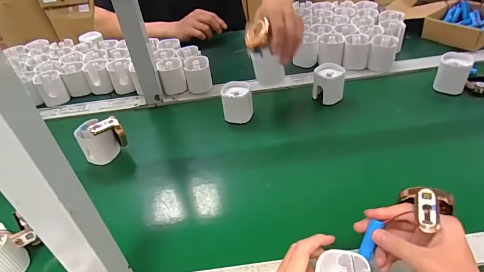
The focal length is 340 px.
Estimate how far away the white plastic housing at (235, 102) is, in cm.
67.0
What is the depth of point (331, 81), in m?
0.663
